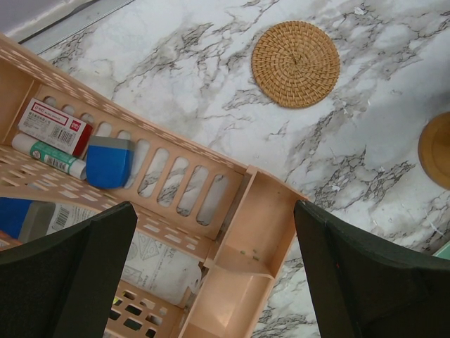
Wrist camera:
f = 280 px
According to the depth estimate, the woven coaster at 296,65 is 0.306 m from the camera.
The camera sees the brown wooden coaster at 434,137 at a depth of 0.299 m.
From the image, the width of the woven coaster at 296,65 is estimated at 0.099 m.
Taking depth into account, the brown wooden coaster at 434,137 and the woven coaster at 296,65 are 0.171 m apart.
